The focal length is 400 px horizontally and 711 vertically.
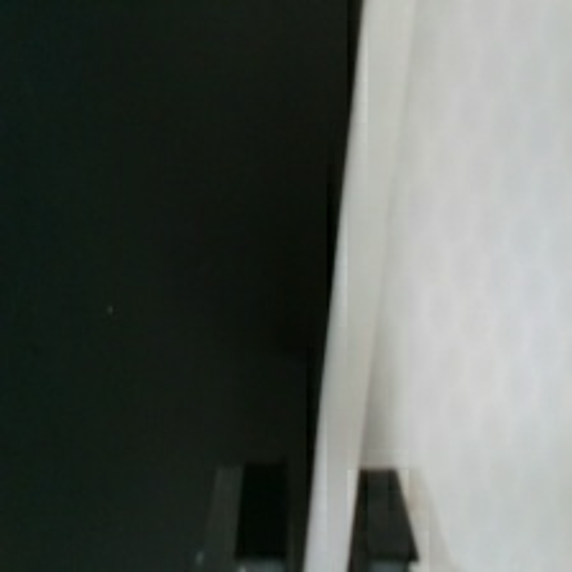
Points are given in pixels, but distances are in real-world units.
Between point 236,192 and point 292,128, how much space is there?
1.5 centimetres

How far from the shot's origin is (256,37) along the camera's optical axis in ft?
0.280

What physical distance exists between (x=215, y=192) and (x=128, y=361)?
3.3 cm

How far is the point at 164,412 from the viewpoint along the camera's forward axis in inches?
3.95

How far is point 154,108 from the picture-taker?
9.1 cm

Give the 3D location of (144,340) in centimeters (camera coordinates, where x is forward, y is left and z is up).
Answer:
(9.9, 3.6, -0.8)

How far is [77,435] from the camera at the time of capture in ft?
0.345

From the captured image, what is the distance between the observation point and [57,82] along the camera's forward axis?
9.4cm

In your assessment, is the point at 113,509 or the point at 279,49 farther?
the point at 113,509

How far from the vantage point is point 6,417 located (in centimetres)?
10.8

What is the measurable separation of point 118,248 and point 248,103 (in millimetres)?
38

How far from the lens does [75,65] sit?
92 millimetres

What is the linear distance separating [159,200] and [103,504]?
0.162 feet

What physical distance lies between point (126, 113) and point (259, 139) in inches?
1.22

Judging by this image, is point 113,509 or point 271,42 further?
point 113,509

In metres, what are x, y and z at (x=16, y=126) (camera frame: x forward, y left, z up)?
(0.097, 0.066, 0.021)

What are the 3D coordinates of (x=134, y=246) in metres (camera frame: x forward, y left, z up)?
(0.096, 0.037, 0.005)

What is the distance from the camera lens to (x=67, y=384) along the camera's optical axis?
10.4 centimetres

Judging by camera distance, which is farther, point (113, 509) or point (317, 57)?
point (113, 509)

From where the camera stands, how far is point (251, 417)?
0.317 feet
